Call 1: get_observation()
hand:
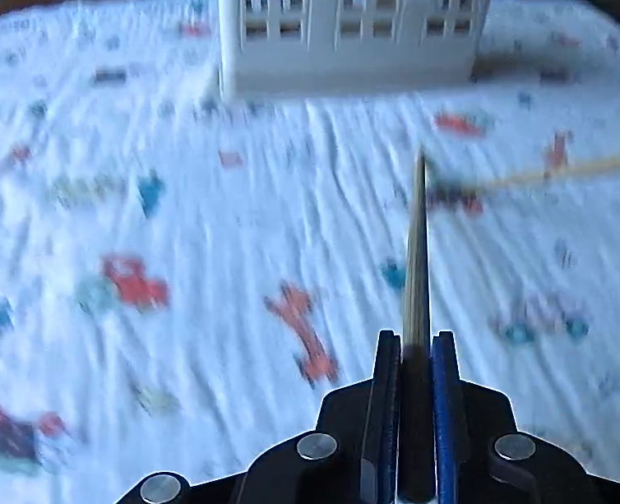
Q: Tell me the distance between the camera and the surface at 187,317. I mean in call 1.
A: approx. 22.1cm
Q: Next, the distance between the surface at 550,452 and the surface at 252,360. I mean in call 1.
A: approx. 15.0cm
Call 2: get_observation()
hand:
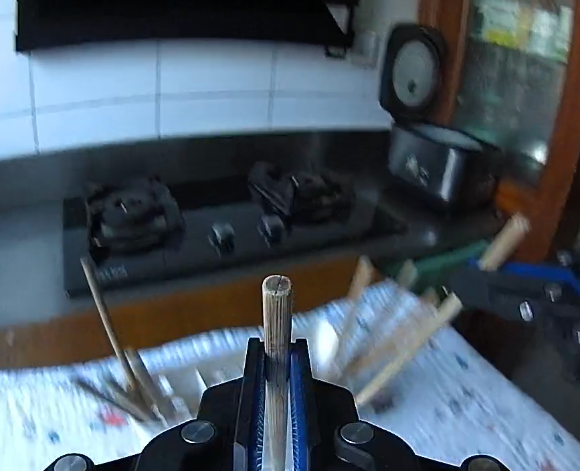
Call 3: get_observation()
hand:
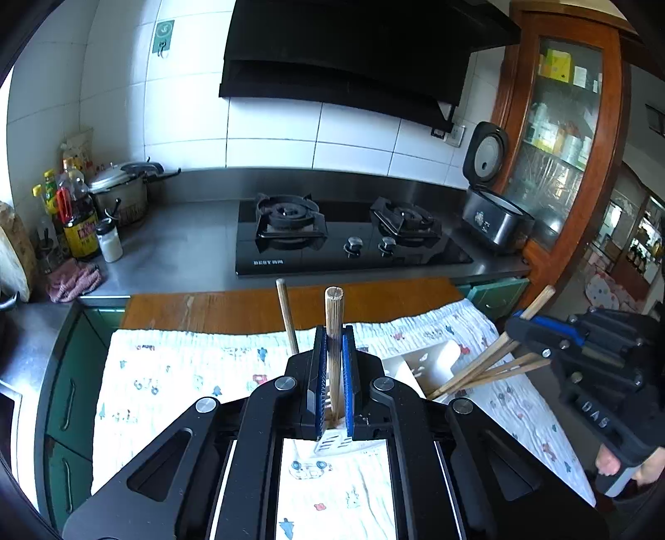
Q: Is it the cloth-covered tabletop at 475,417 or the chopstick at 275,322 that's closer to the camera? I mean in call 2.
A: the chopstick
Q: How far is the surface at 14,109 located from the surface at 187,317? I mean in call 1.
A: approx. 25.1cm
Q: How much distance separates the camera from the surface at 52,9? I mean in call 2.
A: approx. 71.0cm
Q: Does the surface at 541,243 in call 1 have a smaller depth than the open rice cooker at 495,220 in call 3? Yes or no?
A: yes
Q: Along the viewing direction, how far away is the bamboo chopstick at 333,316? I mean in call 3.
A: approx. 11.3cm
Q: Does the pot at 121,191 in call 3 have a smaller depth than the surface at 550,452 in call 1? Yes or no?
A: no
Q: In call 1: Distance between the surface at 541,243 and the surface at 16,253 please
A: approx. 28.4cm
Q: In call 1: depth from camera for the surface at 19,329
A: approx. 21.2cm
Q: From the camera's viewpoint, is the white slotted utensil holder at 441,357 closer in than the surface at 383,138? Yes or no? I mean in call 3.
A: yes
